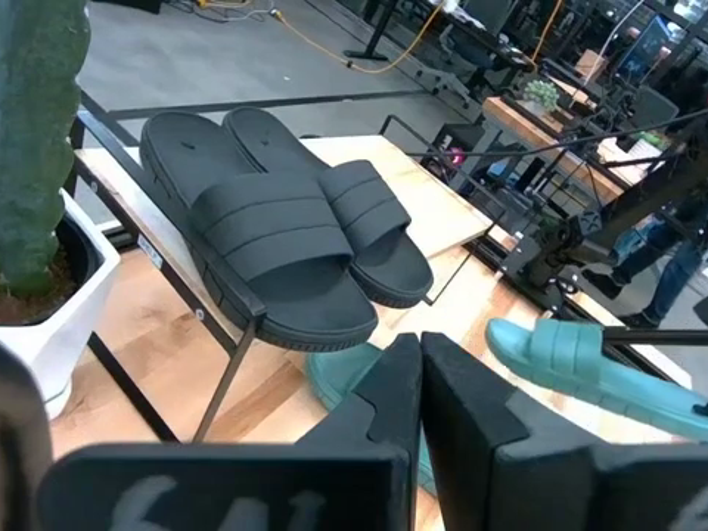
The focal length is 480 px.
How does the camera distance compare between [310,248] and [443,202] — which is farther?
[443,202]

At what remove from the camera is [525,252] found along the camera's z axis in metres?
0.85

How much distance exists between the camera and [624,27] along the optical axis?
3.34 m

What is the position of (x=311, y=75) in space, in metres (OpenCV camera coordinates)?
(-0.312, -1.421, 3.614)

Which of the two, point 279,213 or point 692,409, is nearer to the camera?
point 279,213

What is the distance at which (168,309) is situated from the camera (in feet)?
1.55

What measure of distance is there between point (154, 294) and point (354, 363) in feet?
0.69

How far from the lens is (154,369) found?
1.381 feet

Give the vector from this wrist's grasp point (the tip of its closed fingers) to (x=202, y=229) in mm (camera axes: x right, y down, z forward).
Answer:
(-111, -43, 199)

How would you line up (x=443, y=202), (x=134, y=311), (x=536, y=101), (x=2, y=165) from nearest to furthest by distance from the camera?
1. (x=2, y=165)
2. (x=134, y=311)
3. (x=443, y=202)
4. (x=536, y=101)

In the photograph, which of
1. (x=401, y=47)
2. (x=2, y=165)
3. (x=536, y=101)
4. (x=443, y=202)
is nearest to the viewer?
(x=2, y=165)

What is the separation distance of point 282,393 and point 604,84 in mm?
3668

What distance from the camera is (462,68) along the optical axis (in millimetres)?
4524

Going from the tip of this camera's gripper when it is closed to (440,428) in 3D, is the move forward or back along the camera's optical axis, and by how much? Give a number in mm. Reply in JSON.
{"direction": "back", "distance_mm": 26}

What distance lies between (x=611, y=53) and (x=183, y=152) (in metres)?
3.79

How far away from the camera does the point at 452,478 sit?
0.08 metres

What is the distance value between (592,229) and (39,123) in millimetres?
726

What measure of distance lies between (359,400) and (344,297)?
0.26 metres

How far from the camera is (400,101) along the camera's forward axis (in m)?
4.18

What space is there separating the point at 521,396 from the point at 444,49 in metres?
5.02

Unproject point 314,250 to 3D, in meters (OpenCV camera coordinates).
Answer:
(-0.024, -0.010, 0.303)

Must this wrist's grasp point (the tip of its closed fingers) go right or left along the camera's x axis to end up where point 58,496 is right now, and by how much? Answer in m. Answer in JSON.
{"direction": "left", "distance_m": 0.038}

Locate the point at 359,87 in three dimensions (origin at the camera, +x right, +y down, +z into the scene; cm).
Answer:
(4.5, -145.3, 392.1)

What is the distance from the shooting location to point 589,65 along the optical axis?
10.588ft

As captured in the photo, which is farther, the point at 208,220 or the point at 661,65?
the point at 661,65

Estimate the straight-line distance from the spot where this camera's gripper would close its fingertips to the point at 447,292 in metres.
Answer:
0.63

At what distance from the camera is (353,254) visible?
13.04 inches
